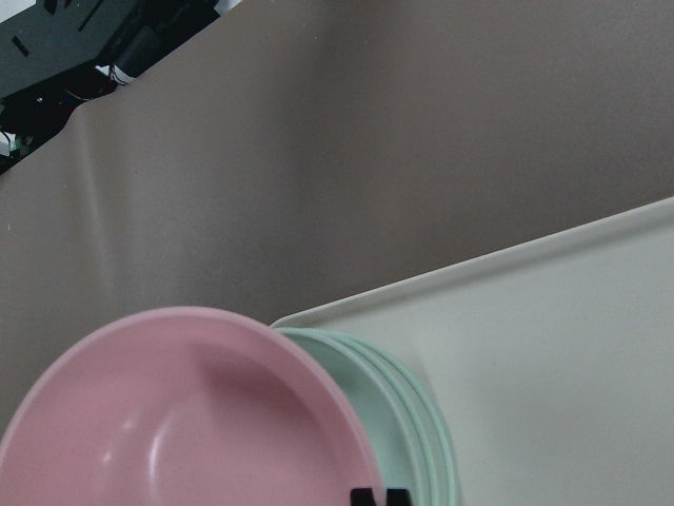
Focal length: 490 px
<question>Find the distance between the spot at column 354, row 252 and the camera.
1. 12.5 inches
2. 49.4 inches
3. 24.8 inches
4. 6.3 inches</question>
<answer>1.</answer>
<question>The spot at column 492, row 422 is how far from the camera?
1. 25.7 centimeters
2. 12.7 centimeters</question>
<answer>1.</answer>
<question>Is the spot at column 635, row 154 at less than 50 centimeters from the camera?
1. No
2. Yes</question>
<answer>2.</answer>
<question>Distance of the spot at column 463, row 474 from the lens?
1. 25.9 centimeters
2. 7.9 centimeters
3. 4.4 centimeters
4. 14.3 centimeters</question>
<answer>1.</answer>
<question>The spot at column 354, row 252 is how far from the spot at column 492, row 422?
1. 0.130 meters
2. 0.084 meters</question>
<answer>1.</answer>
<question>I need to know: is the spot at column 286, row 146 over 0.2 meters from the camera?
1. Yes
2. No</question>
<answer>1.</answer>
